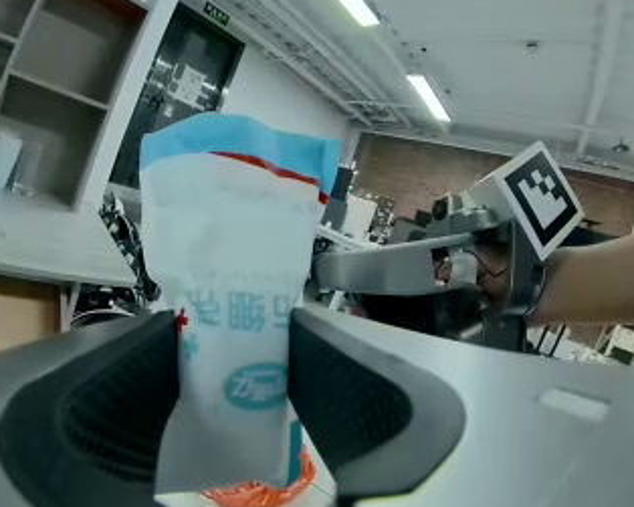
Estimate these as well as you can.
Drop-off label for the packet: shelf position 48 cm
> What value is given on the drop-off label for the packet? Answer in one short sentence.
The label gives a shelf position of 48 cm.
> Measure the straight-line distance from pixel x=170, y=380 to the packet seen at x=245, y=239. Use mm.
61
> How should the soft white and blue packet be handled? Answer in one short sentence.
Grip it gently around the middle so that it isn't crushed or torn.
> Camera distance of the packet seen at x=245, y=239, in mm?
107
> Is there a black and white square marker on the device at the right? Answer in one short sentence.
Yes, there is a black and white square marker on it.
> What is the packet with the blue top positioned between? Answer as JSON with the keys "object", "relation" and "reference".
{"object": "packet with the blue top", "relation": "between", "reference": "two black gripper jaws"}
